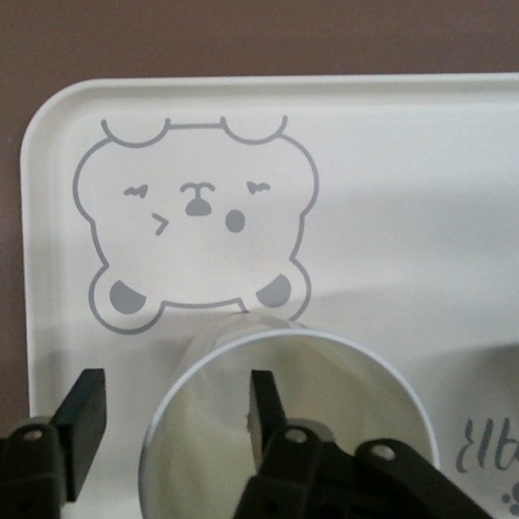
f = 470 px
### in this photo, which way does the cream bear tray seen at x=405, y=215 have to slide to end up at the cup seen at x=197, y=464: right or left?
left

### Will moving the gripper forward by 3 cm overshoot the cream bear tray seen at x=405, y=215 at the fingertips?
no

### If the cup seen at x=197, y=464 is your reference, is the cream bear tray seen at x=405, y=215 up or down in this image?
up

